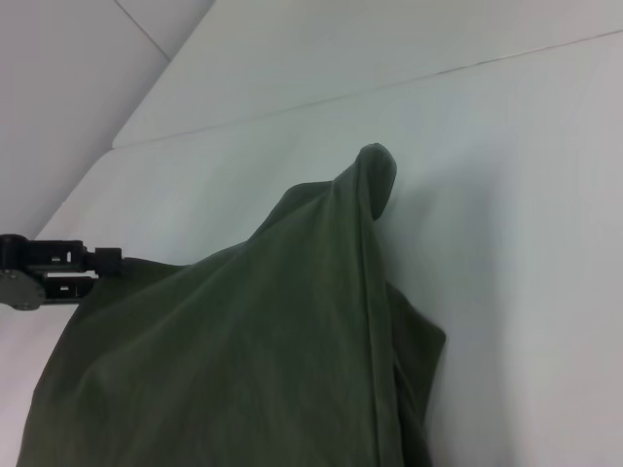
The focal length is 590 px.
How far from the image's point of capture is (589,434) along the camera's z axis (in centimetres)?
22.7

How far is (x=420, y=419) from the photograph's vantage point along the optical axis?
0.884 feet

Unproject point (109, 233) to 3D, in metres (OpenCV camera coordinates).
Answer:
(-0.227, -0.001, 0.648)

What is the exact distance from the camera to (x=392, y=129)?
1.452ft

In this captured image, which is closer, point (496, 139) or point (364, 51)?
point (496, 139)

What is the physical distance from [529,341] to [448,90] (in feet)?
0.736

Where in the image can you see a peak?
(375, 165)

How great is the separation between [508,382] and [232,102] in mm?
503

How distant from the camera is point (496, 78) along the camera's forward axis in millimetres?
406

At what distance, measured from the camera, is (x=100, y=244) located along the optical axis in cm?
64.3

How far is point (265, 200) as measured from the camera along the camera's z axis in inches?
19.23

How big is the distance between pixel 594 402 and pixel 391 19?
42.8cm

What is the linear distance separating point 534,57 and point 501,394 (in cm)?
24.1

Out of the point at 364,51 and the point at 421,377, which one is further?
the point at 364,51

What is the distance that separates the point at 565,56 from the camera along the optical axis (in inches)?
14.92

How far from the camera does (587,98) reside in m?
0.343

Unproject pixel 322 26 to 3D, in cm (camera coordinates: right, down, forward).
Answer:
(0.5, -23.1, 65.7)

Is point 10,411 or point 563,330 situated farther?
point 10,411
